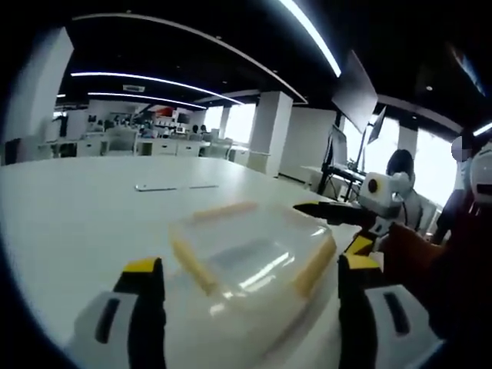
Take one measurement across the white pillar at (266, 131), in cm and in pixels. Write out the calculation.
Actual span ≈ 108.7 cm
Edge pixels: (252, 129), (286, 136)
Apparent span = √((286 − 252)² + (136 − 129)²) = 35 px
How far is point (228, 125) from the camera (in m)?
5.84
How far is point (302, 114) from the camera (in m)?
4.91
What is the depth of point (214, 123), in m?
5.84
